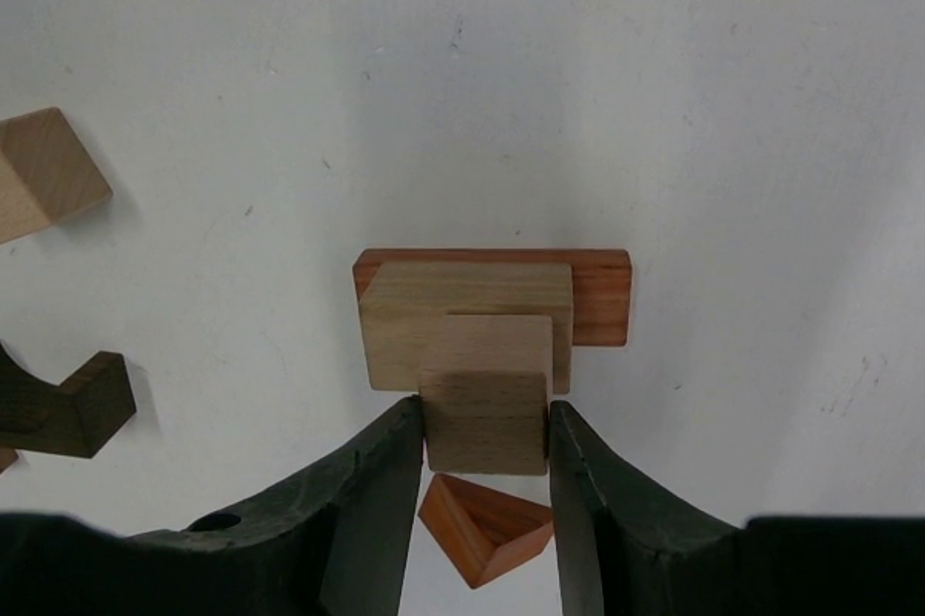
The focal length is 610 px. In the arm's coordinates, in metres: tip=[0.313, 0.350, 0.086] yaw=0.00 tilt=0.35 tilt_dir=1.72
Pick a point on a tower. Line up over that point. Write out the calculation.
Tower: pixel (464, 315)
Where the gripper would land: (484, 410)
Gap right in the image: about -0.007 m
Gap up in the image: about 0.014 m
Image right, in the arm's axes = (cos(yaw), sin(yaw)) = (cos(0.00), sin(0.00)) = (1.000, 0.000)
Image up, in the arm's axes = (-sin(yaw), cos(yaw)) = (0.000, 1.000)
Move = gap right * image right + gap up * image up = -0.007 * (1.000, 0.000) + 0.014 * (0.000, 1.000) = (-0.007, 0.014) m
Target = tip + move = (0.313, 0.350) + (-0.007, 0.014) = (0.306, 0.364) m
Length of the move = sqrt((-0.007)^2 + 0.014^2) = 0.016 m
Lined up already (within 0.02 m)? 0.016 < 0.02, so yes
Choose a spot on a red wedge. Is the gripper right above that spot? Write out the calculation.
Red wedge: pixel (487, 527)
Where the gripper would land: (484, 410)
Gap right in the image: about -0.006 m
Gap up in the image: about -0.098 m
Image right, in the arm's axes = (cos(yaw), sin(yaw)) = (cos(0.00), sin(0.00)) = (1.000, 0.000)
Image up, in the arm's axes = (-sin(yaw), cos(yaw)) = (0.000, 1.000)
Move = gap right * image right + gap up * image up = -0.006 * (1.000, 0.000) + (-0.098) * (0.000, 1.000) = (-0.006, -0.098) m
Target = tip + move = (0.313, 0.350) + (-0.006, -0.098) = (0.307, 0.252) m
Length of the move = sqrt((-0.006)^2 + (-0.098)^2) = 0.098 m
Lined up (within 0.02 m)? 0.098 >= 0.02, so no
